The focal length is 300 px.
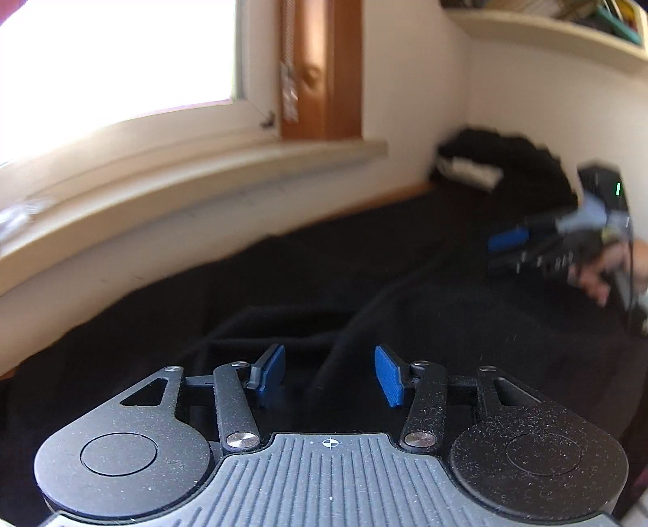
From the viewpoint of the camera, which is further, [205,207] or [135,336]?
[205,207]

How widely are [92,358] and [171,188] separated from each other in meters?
0.15

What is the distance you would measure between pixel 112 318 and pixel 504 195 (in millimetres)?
675

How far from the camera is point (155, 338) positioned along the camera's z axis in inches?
7.74

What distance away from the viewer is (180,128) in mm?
323

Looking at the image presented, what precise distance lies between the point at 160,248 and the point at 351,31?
0.39 m

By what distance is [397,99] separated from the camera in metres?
0.48

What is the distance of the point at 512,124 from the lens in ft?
2.30

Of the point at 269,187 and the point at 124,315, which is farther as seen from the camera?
the point at 269,187

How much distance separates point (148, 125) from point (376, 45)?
372 mm

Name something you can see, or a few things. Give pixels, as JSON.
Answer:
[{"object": "shelf", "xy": [567, 32]}]

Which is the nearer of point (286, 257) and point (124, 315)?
point (124, 315)

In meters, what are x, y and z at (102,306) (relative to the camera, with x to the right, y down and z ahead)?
(-0.231, 0.031, 0.239)

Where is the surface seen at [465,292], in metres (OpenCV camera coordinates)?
(0.124, 0.015, 0.263)

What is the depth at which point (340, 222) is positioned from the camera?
1.394 feet

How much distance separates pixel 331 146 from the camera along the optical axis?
376 mm

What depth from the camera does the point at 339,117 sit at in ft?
1.27

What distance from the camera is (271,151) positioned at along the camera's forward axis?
0.35 meters
